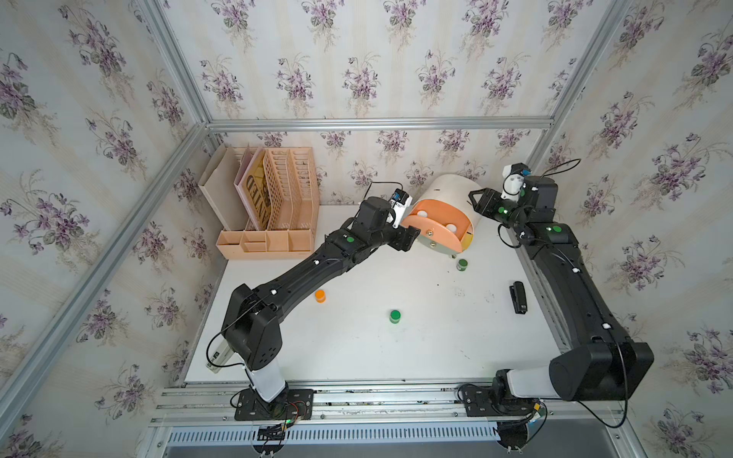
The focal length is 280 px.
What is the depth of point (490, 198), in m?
0.668
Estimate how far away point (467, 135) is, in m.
1.039
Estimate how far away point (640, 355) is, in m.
0.393
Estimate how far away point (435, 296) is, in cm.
94.8
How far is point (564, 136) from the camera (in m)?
0.956
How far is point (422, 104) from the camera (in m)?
0.953
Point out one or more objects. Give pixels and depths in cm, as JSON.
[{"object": "yellow middle drawer", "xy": [468, 239], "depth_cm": 91.7}, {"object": "green paint can", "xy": [395, 315], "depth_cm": 87.6}, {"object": "green paint can near cabinet", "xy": [461, 266], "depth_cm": 100.1}, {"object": "beige desk file organizer", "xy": [282, 198], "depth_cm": 121.7}]
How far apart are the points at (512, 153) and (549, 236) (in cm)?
68.0
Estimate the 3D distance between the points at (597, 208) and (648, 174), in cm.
16.4
